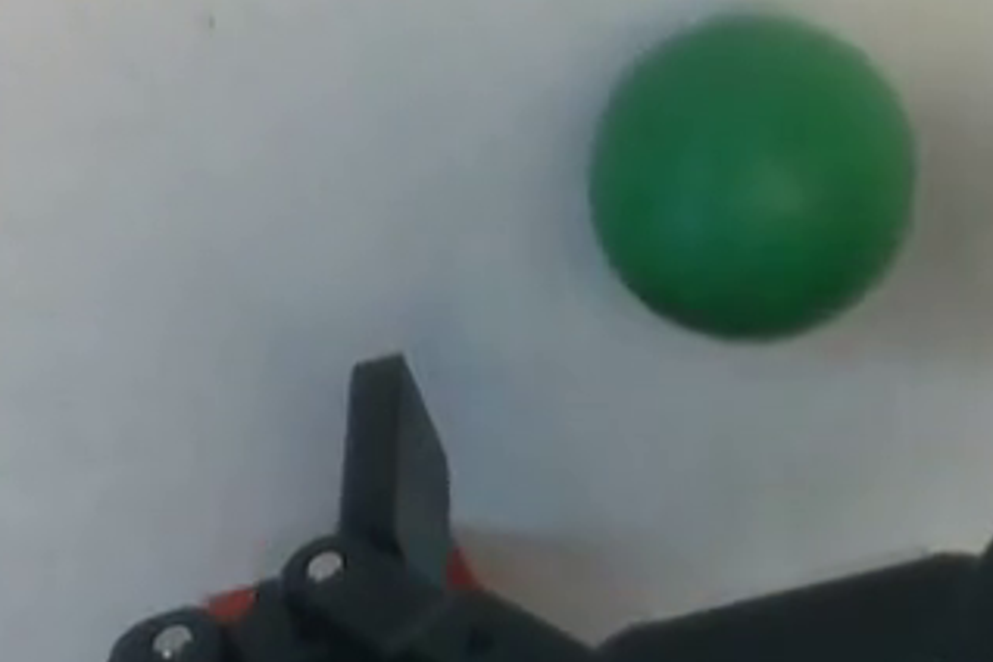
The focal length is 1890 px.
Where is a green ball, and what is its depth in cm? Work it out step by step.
Pixel: (754, 167)
Opposite edges: (591, 174), (913, 174)
Size in the image = 913 - 591 = 322 px
True size ≈ 4.2 cm
Depth = focal length × true size / size in the image = 1890 × 4.2 / 322 = 24.7 cm
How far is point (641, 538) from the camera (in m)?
0.330
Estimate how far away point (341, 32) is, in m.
0.277
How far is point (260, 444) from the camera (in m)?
0.325
